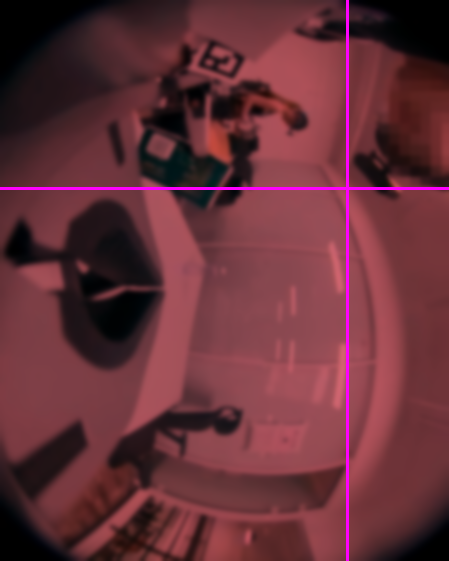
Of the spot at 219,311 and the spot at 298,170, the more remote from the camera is the spot at 298,170.
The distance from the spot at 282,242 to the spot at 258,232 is 0.287m.
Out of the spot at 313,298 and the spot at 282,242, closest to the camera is the spot at 313,298.
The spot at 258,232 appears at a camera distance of 1.480m.
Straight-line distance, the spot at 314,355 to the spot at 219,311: 0.897m.
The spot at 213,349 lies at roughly 1.072m from the camera.
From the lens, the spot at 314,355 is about 0.921m away.
